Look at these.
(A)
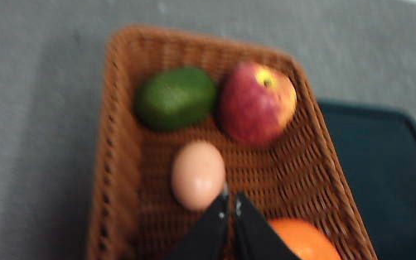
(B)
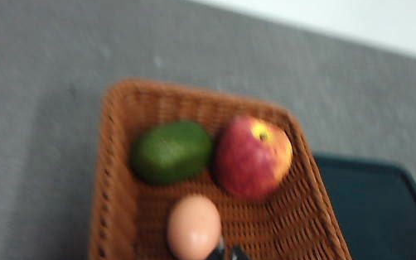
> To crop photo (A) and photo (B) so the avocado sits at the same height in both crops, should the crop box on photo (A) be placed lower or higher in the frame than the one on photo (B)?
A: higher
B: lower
A
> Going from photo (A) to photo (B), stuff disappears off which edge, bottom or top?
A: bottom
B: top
A
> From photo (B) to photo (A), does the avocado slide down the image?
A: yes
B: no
B
